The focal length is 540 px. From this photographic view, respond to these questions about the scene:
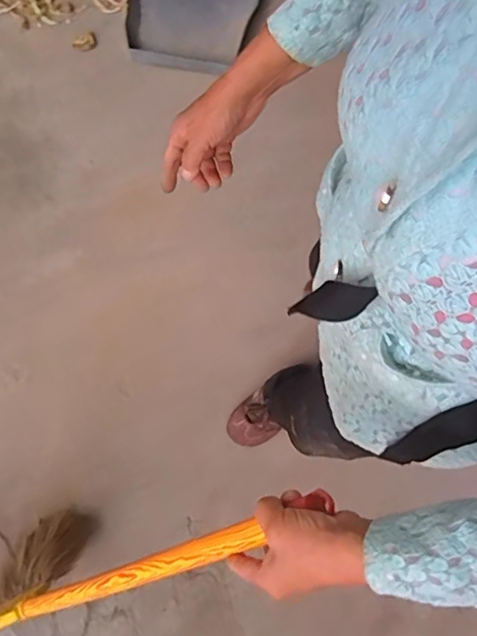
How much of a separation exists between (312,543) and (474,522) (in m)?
0.111

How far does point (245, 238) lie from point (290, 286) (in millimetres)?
152

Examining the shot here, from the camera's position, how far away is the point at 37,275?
1232 millimetres

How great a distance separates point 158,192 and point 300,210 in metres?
0.334

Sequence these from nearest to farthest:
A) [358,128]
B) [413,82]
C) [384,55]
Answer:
[413,82] < [384,55] < [358,128]

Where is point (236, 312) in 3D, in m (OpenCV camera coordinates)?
(-0.006, -0.016, 1.259)

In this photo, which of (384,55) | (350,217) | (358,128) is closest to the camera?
(384,55)

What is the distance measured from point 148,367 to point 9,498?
1.276ft

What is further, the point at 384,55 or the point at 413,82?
the point at 384,55

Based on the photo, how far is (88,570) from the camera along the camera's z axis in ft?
3.637

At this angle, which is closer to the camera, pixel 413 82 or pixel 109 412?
pixel 413 82

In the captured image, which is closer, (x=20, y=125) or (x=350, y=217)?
(x=350, y=217)

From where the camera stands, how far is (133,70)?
1.256 meters

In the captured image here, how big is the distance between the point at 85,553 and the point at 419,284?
106.0 cm

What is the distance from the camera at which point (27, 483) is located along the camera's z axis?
1.160 m

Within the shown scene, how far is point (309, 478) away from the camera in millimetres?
1195

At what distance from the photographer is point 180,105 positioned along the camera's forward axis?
49.06 inches

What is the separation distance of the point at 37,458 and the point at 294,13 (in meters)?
1.040

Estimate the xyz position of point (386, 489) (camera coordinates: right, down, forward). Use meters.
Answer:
(0.302, 0.347, 1.157)

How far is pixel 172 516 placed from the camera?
115.7cm

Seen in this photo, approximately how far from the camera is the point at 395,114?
0.254 m

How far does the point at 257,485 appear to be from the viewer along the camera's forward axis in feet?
3.905

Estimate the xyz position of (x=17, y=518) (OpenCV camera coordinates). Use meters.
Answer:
(-0.457, 0.408, 1.136)
